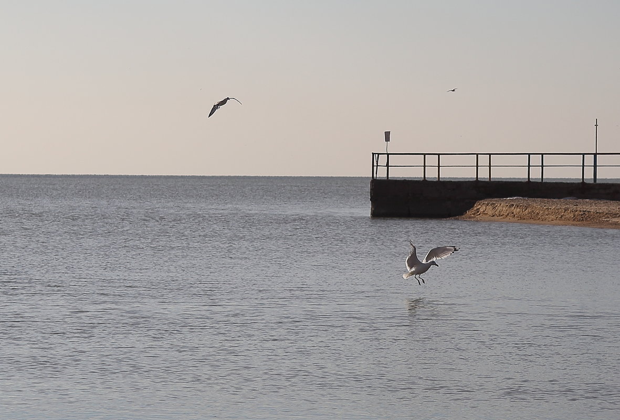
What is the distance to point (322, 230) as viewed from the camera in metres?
37.9

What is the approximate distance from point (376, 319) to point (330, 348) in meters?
2.42

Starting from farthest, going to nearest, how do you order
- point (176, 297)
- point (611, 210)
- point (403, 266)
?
point (611, 210) > point (403, 266) > point (176, 297)

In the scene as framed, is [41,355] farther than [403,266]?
No

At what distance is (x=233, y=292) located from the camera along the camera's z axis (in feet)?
54.0

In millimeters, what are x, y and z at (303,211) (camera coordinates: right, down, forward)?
(-426, 65, 61906)

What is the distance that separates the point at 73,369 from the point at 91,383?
0.69m

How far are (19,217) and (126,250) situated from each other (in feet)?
90.7

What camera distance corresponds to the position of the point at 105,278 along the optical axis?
1917 cm

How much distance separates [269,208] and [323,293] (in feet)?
167

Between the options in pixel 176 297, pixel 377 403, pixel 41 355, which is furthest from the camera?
pixel 176 297

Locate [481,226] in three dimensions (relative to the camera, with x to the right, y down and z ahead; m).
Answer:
(6.53, 0.62, 37.84)

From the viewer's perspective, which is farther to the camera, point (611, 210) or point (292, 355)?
point (611, 210)

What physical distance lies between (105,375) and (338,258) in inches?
586

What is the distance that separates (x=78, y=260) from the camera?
941 inches

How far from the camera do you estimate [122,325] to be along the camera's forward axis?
41.8 ft

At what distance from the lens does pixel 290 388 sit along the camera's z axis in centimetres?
912

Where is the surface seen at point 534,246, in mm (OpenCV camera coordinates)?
(6311, 1017, 27875)

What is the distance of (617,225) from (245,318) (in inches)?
966

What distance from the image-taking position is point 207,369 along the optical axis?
390 inches

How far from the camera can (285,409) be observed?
8.32 meters

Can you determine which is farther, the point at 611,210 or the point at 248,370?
the point at 611,210

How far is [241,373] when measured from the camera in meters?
9.75
